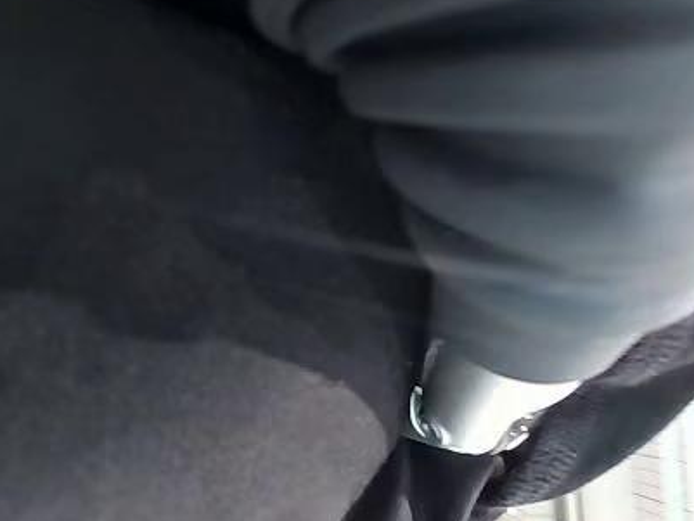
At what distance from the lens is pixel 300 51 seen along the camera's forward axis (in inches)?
2.89

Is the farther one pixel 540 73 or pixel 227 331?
pixel 227 331

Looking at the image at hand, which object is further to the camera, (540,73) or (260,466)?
(260,466)

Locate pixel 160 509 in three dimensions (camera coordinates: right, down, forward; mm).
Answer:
(-25, 34, 67)

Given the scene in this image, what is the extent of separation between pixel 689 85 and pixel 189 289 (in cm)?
5.7

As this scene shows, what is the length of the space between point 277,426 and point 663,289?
5.3 cm

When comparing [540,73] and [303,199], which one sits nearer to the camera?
[540,73]

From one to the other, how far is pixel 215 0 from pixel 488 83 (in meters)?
0.036

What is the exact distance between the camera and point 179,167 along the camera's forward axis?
73 millimetres

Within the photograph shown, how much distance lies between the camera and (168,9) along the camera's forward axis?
0.074 metres

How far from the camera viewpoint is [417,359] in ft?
0.300

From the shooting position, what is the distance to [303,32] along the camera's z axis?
67 millimetres

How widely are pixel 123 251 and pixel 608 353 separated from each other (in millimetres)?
67

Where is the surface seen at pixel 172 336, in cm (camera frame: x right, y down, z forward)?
(-2.4, 1.0, 7.1)

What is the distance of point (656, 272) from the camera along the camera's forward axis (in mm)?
65

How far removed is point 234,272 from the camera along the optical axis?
0.251ft

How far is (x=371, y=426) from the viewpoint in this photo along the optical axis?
9.1 centimetres

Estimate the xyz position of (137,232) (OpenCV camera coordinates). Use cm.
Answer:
(-2.7, -0.4, 6.9)

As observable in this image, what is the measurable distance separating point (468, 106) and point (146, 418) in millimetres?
53

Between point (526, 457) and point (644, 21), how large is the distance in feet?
0.263

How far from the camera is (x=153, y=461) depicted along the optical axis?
67 millimetres
